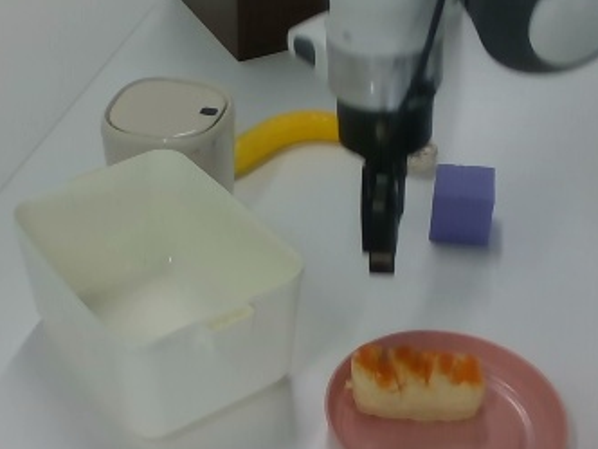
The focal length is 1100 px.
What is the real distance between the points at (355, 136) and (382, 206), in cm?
5.8
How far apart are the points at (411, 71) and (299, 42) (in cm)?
11.0
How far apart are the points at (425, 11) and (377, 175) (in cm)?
14.6
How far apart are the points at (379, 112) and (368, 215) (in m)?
0.08
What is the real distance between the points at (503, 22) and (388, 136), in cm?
16.2
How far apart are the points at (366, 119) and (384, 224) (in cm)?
8.5
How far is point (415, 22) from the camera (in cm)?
77.7
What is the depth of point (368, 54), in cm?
79.4
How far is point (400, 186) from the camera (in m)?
0.89
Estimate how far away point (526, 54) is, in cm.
70.5
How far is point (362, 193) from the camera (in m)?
0.90
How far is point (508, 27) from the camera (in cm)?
69.9
